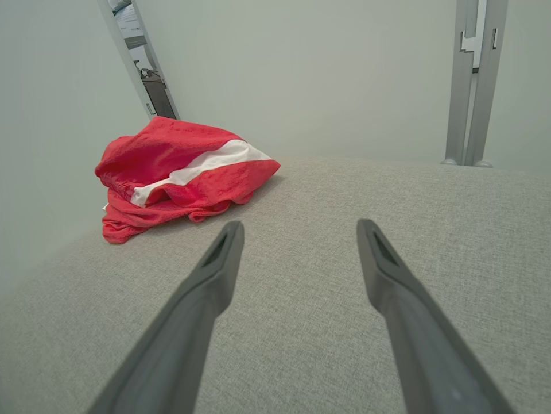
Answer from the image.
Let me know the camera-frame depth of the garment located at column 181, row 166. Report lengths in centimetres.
37.1 centimetres
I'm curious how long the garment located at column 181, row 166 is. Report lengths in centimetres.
21.4 centimetres
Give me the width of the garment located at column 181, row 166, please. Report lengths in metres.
0.140 metres
